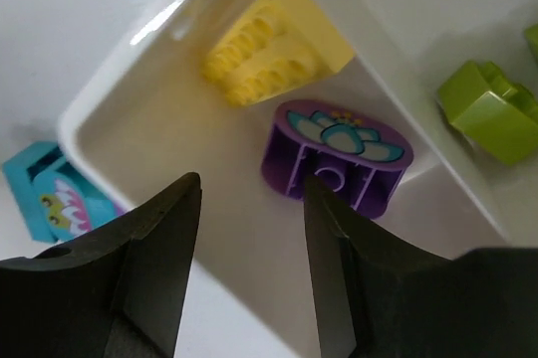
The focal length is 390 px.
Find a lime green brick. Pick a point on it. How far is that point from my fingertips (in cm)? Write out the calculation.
Where the fingertips would meet: at (250, 183), depth: about 14.9 cm
Lime green brick: at (492, 110), depth: about 13.8 cm
Forward = object depth - fingertip depth = 13.8 - 14.9 = -1.1 cm
Right of the fingertips: about 8.7 cm
Down from the fingertips: about -2.7 cm
Total distance = sqrt(forward^2 + right^2 + down^2) = sqrt((-1.1)^2 + 8.7^2 + (-2.7)^2) = 9.2 cm
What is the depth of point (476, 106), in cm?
13.9
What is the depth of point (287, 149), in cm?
17.1
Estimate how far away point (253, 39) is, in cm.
12.6
